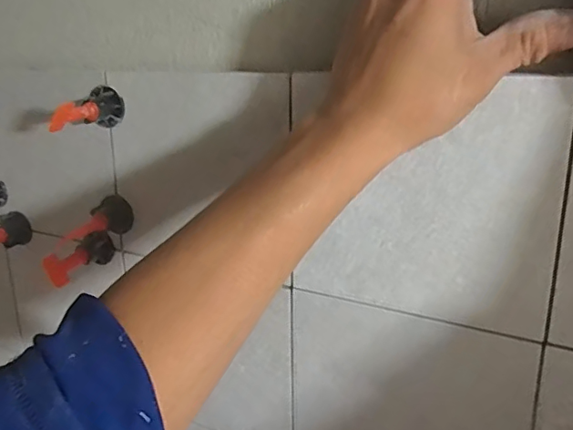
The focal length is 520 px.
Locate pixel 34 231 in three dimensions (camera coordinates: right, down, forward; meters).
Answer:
(-0.234, 0.016, 0.457)

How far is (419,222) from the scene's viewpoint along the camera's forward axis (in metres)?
0.321

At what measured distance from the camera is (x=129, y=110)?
0.375 m

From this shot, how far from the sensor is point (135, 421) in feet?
0.706

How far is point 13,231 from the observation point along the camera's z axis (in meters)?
0.460

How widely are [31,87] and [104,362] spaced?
291mm

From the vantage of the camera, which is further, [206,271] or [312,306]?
[312,306]

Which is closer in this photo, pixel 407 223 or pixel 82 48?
pixel 407 223

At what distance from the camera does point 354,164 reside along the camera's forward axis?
0.253 meters

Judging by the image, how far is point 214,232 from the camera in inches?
9.51

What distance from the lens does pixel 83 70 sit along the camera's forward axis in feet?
1.269

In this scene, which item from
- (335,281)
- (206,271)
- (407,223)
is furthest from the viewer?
(335,281)

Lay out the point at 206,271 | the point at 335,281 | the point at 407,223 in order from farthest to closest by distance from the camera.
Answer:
the point at 335,281
the point at 407,223
the point at 206,271

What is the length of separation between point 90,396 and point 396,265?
0.648ft

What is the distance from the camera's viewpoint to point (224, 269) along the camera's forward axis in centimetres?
23.6

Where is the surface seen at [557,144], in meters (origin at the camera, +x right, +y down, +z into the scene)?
(0.134, -0.038, 0.284)

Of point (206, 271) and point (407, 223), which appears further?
point (407, 223)

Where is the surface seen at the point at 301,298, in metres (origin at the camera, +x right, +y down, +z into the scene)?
(0.007, 0.056, 0.373)

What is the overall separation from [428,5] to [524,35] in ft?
0.181

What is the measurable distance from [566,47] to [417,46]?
77 millimetres

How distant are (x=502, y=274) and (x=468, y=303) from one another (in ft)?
0.088

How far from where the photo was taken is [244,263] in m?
0.240

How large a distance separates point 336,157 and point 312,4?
126mm
